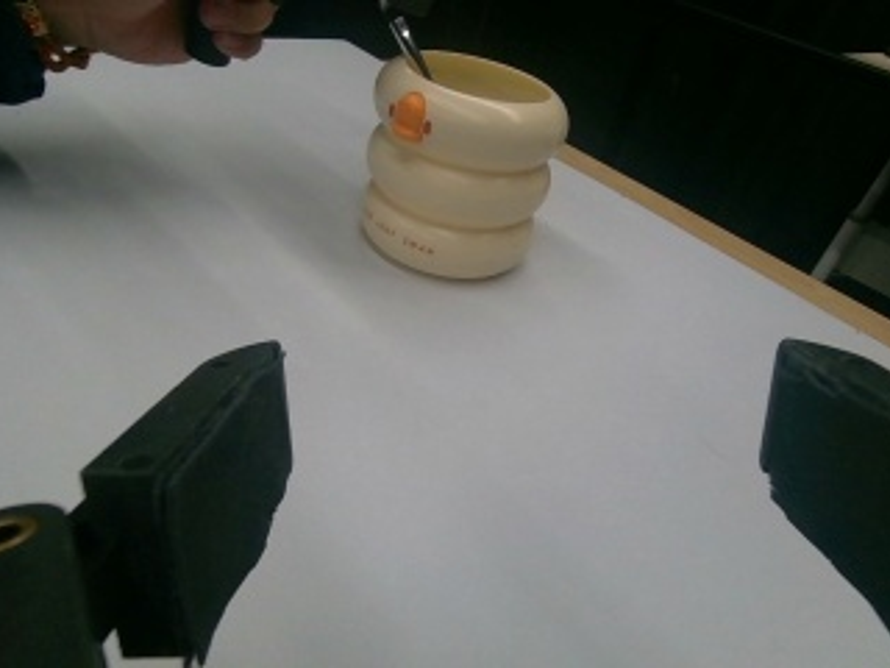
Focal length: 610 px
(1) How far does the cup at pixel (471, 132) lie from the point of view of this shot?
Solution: 282 mm
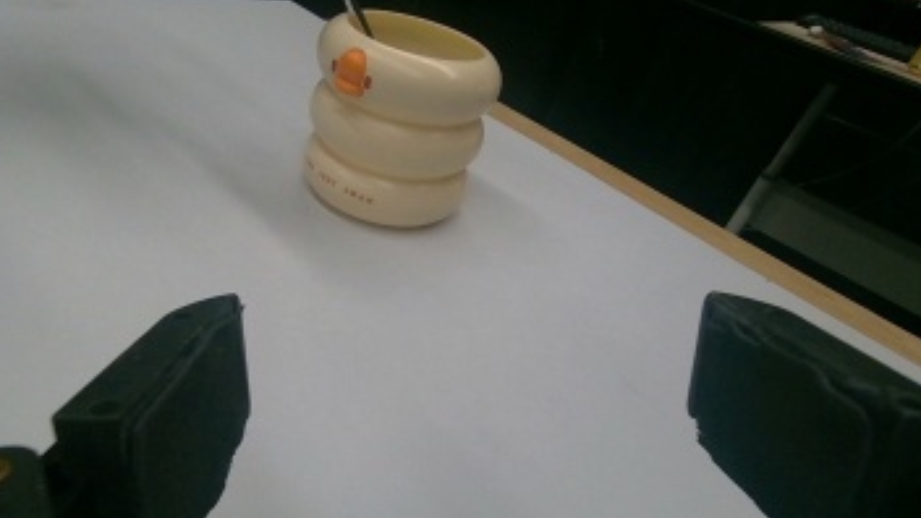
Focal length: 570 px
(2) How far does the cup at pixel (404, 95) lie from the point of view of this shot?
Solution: 282 mm
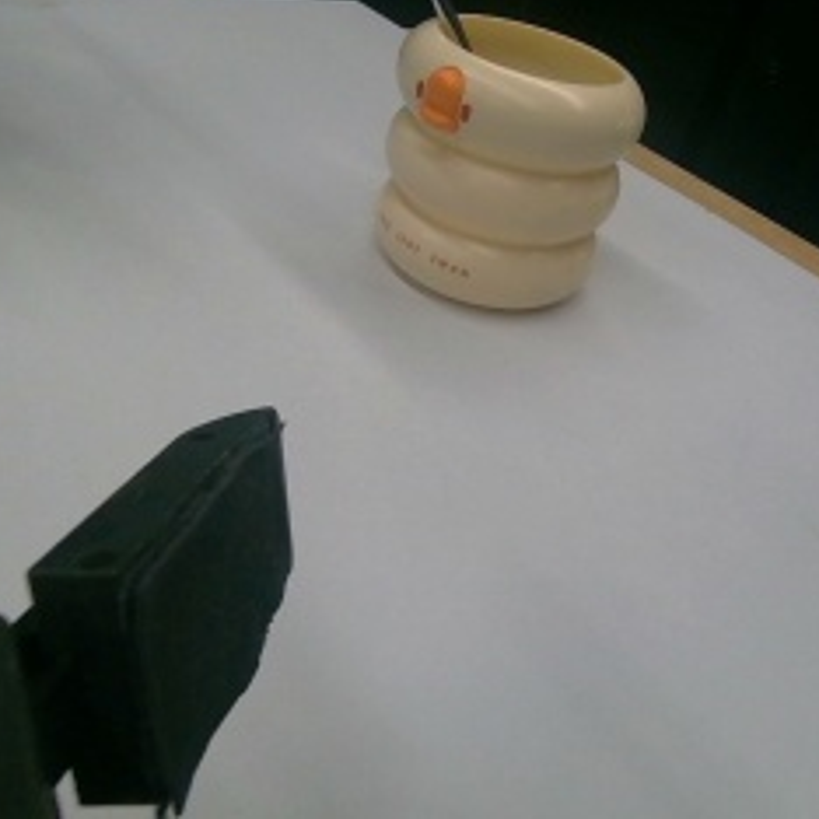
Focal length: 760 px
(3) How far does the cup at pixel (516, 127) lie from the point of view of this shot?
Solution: 278 mm
